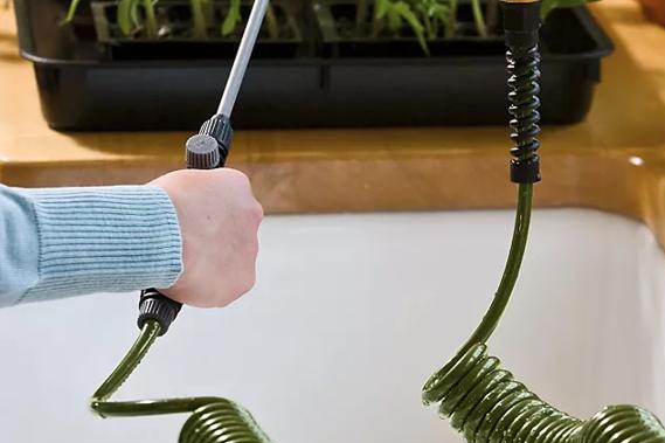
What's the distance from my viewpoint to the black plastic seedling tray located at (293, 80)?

about 2.24 meters

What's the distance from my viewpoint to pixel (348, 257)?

about 2.25 meters

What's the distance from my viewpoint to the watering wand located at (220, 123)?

about 1.82 meters

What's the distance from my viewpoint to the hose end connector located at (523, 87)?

about 1.73 meters

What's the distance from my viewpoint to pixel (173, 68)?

about 2.22 meters

